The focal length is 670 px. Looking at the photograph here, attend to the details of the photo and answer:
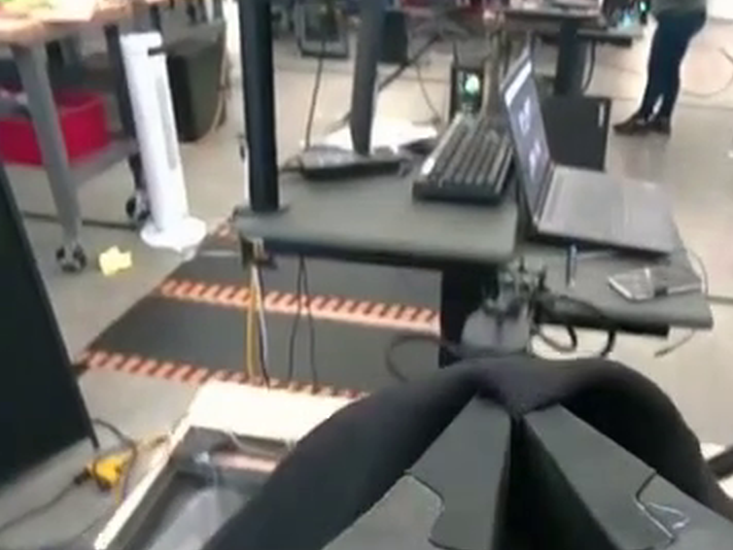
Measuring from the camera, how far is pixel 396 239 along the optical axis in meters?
1.06

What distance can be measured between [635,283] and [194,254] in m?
2.32

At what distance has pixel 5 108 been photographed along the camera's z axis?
2961 millimetres

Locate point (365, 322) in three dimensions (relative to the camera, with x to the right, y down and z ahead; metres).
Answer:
(0.004, 0.178, 2.497)

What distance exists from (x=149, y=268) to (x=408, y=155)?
1.93 metres

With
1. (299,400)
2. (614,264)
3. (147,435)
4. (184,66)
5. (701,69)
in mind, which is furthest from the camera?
(701,69)

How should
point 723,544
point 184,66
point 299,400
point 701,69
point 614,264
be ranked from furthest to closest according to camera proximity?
1. point 701,69
2. point 184,66
3. point 614,264
4. point 299,400
5. point 723,544

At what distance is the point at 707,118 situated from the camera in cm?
480.0

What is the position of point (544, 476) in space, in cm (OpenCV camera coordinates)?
(2.2, 2.5, 8.0)

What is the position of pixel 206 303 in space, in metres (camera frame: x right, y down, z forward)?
(-0.613, 0.116, 2.710)

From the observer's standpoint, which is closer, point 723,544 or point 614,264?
point 723,544

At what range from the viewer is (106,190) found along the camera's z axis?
11.904ft

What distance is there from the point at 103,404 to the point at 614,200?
1.69 metres

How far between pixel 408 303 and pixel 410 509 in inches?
99.72

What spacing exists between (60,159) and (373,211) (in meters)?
2.17

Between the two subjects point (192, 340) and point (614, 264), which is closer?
point (614, 264)

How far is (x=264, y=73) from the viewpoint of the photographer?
1.08 meters

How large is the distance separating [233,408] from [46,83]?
2.33m

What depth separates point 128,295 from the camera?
276.8 centimetres

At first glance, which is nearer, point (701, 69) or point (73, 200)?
point (73, 200)

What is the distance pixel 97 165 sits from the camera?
313.2cm

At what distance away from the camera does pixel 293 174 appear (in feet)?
4.20

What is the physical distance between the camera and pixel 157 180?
10.430 feet
